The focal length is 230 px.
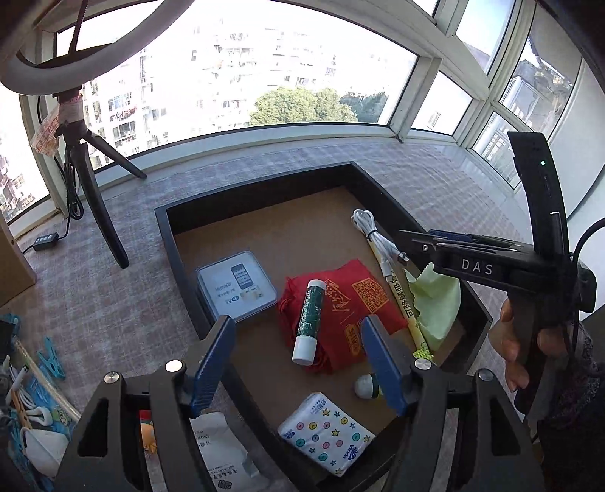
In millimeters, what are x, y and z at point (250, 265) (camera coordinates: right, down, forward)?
(-50, 10, 238)

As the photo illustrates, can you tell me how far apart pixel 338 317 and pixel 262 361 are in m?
0.085

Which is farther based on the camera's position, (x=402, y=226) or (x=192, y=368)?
(x=402, y=226)

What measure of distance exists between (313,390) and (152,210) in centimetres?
31.3

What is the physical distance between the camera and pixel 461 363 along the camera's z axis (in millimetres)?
205

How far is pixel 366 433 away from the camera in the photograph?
0.159 m

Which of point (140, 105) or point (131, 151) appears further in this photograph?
point (131, 151)

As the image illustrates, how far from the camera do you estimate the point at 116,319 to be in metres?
0.191

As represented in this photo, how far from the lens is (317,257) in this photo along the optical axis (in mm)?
295

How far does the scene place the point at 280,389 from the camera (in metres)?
0.195

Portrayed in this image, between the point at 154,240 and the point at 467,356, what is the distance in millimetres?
419

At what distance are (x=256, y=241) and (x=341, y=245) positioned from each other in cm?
11.5

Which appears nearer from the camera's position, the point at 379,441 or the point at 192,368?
the point at 192,368

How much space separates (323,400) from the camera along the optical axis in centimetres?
17.4

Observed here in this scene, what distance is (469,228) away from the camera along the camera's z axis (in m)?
0.452

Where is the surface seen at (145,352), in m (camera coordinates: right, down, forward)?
(-0.155, 0.097, 0.183)

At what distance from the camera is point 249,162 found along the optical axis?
391mm

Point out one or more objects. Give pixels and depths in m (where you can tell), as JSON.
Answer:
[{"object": "white face mask", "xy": [45, 450]}, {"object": "small black switch box", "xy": [45, 240]}, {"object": "tripod", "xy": [102, 212], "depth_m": 0.192}, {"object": "white printed packet", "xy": [219, 450]}]
